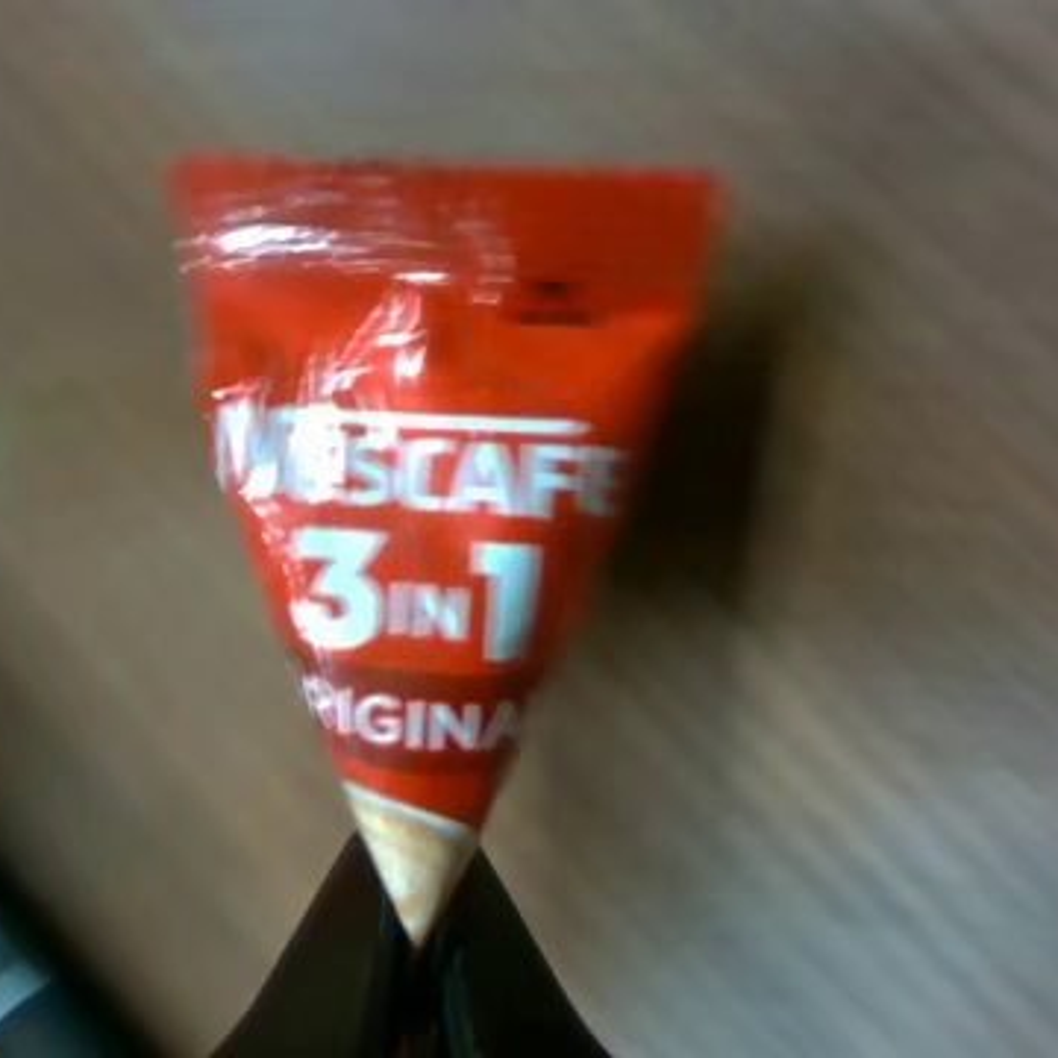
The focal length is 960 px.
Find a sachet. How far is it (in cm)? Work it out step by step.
Location: (442, 504)
Edge pixels: (420, 936), (443, 166)
Apparent span = sqrt((443 - 420)^2 + (936 - 166)^2) = 770 px
True span ≈ 5.6 cm
Distance = focal length * true span / apparent span = 960 * 5.6 / 770 = 7.0 cm
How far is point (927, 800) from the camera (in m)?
0.09
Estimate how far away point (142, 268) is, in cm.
13.0
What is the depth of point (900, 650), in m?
0.09
